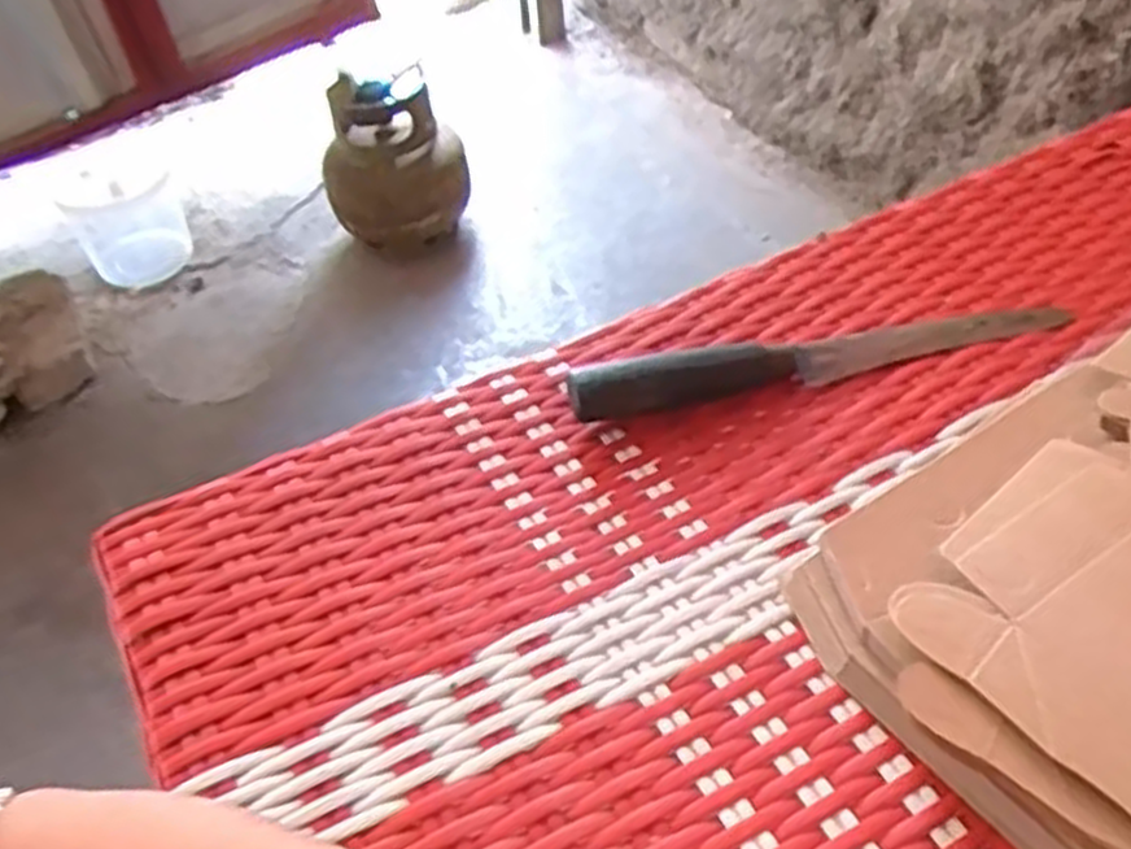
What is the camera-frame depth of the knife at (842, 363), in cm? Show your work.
Edges: (567, 396), (1071, 317)
Physical size parallel to the image plane ~ 24.1 cm
Apparent size = sqrt((1071 - 567)**2 + (396 - 317)**2) = 510 px
Focal length ~ 1030 px
Depth = focal length * physical size / apparent size = 1030 * 24.1 / 510 = 48.7 cm
